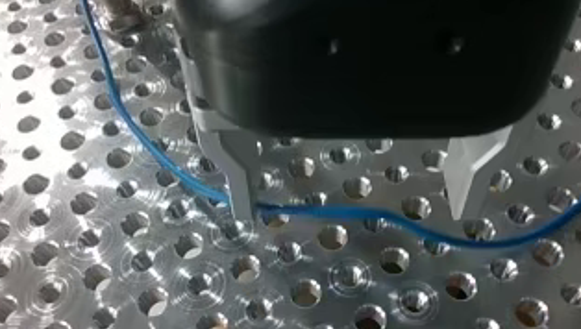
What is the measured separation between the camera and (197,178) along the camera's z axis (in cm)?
19.2

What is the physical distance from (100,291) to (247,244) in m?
0.05

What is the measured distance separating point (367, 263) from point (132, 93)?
0.367ft

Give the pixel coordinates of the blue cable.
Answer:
(395,220)

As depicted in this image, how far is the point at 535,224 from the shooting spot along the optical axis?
169mm

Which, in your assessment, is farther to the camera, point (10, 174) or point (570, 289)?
point (10, 174)

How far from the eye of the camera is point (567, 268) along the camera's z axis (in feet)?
0.53

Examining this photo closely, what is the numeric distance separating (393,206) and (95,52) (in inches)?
5.37

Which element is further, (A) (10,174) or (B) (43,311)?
(A) (10,174)

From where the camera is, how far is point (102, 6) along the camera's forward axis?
0.753ft

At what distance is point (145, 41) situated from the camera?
23.2 cm

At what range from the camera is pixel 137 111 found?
21.2cm

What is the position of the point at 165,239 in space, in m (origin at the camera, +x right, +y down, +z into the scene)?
(-0.040, 0.024, 0.179)

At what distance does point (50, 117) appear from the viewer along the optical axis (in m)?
0.21

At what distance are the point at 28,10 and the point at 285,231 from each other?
0.16m

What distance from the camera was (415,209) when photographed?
0.18m

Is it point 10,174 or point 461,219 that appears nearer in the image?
point 461,219

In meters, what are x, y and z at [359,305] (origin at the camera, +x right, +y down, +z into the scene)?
(0.020, 0.041, 0.161)
